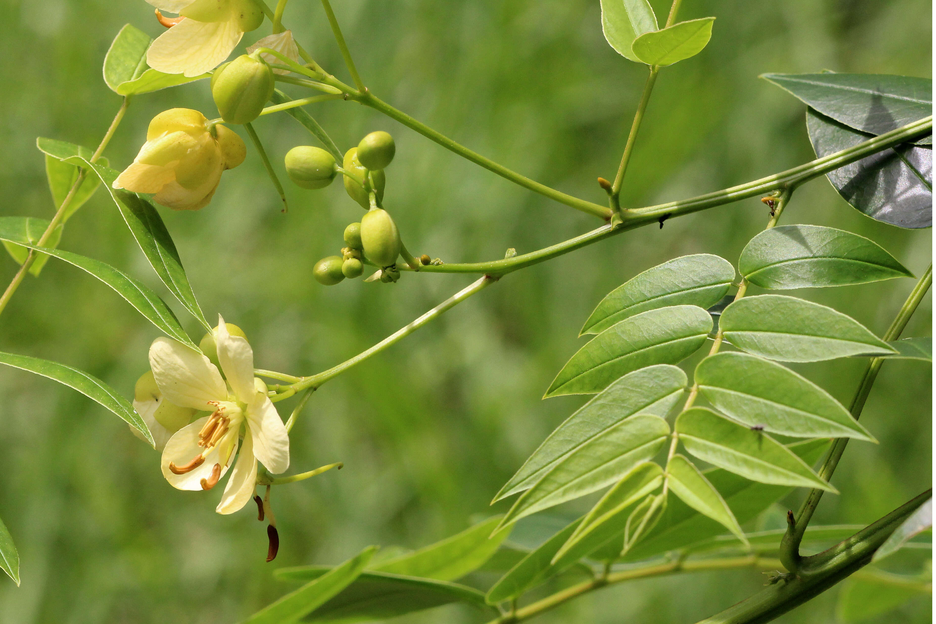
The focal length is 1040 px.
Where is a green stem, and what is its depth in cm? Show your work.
Position in the image: (632, 138)
Edge pixels: (611, 208), (654, 65)
Apparent size = sqrt((654 - 611)^2 + (208 - 65)^2) = 149 px
Actual size: about 2.8 cm
Distance = focal length * actual size / apparent size = 1040 * 2.8 / 149 = 19.5 cm
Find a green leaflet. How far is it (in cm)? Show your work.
Position in the image: (736, 497)
Edge pixels: (625, 559), (829, 441)
Apparent size = sqrt((829 - 625)^2 + (559 - 441)^2) = 236 px
Actual size: about 5.0 cm
Distance = focal length * actual size / apparent size = 1040 * 5.0 / 236 = 22.0 cm
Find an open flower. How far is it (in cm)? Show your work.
Position in the image: (225, 420)
Edge pixels: (181, 343), (245, 502)
Apparent size = sqrt((245 - 181)^2 + (502 - 343)^2) = 171 px
Actual size: about 3.1 cm
Distance = focal length * actual size / apparent size = 1040 * 3.1 / 171 = 18.9 cm
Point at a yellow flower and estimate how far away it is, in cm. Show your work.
Position in the image: (182, 159)
Edge pixels: (115, 187), (237, 135)
Apparent size = sqrt((237 - 115)^2 + (187 - 135)^2) = 133 px
Actual size: about 2.5 cm
Distance = focal length * actual size / apparent size = 1040 * 2.5 / 133 = 19.5 cm
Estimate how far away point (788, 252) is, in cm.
18.9
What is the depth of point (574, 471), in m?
0.159
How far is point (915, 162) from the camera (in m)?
0.199
